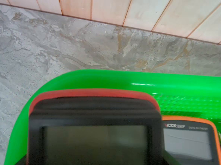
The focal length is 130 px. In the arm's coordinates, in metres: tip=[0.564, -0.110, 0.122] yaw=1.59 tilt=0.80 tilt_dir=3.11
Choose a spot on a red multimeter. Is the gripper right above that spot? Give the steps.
Red multimeter: at (93, 105)
Going straight down, the gripper lands at: (92, 142)
Gap right in the image ≈ -0.003 m
Gap up in the image ≈ 0.029 m
Image right, in the arm's axes = (cos(yaw), sin(yaw)) = (cos(1.59), sin(1.59)) = (-0.019, 1.000)
Image up, in the arm's axes = (-sin(yaw), cos(yaw)) = (-1.000, -0.019)
Move = gap right × image right + gap up × image up = -0.003 × (-0.019, 1.000) + 0.029 × (-1.000, -0.019) = (-0.029, -0.004) m
New position = tip + move = (0.564, -0.110) + (-0.029, -0.004) = (0.535, -0.114) m
Distance to move = √((-0.029)² + (-0.004)²) = 0.029 m
Lined up (within 0.02 m)? 0.029 ≥ 0.02, so no
